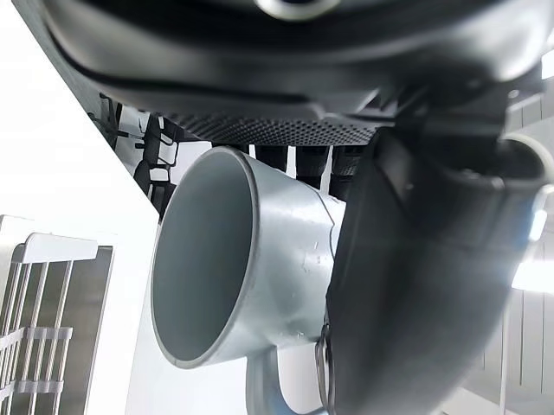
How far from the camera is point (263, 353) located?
3.46 inches

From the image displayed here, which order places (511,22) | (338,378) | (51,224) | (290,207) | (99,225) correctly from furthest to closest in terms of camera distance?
(99,225) → (51,224) → (290,207) → (338,378) → (511,22)

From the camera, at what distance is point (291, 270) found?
0.259 ft

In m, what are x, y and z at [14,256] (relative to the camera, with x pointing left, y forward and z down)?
(0.236, 0.216, 0.030)

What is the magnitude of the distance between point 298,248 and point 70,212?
35.7cm

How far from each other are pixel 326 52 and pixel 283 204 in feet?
0.155

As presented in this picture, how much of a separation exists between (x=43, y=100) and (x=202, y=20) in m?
0.288

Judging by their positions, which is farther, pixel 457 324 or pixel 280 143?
pixel 280 143

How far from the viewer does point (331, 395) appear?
6.7cm

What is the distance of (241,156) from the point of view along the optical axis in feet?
0.292

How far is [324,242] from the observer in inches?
3.54

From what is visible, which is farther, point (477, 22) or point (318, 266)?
point (318, 266)

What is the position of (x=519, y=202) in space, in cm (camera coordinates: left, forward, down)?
(-3.8, 4.3, -0.3)

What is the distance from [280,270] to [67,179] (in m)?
0.337

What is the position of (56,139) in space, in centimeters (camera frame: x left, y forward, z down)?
(23.4, 25.6, -8.1)

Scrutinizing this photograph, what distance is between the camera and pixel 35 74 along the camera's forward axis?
206mm

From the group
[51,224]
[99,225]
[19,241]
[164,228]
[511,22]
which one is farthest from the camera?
[99,225]

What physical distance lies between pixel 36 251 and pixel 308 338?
0.291 metres

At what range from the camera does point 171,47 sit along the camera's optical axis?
0.136ft

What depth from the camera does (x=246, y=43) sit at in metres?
0.041

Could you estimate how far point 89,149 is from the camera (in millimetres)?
336

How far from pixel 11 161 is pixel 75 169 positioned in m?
0.120
